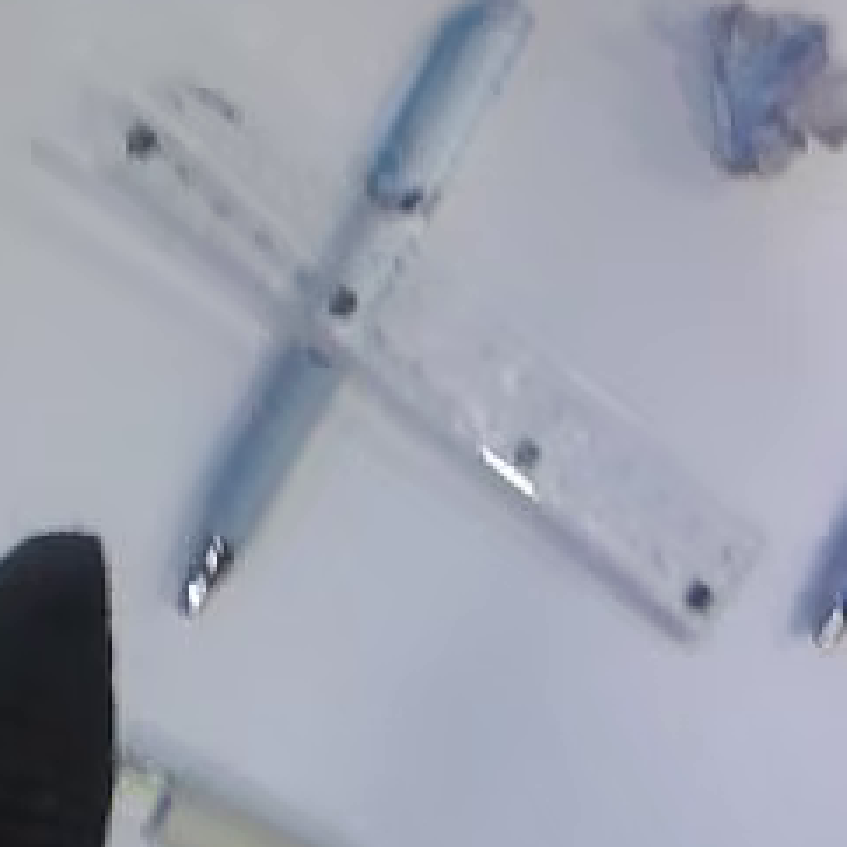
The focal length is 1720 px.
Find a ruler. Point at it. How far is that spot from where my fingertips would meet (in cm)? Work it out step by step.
Where the fingertips would meet: at (529, 651), depth ≈ 12.0 cm
Ruler: at (180, 159), depth ≈ 33.6 cm
Forward = object depth − fingertip depth = 33.6 − 12.0 = 21.6 cm
Right of the fingertips ≈ -6.4 cm
Down from the fingertips ≈ -3.9 cm
Straight-line distance = √(forward² + right² + down²) = √(21.6² + (-6.4)² + (-3.9)²) = 22.9 cm
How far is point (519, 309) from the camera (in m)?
0.352
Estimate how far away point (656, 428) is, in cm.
35.9
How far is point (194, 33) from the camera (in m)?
0.340
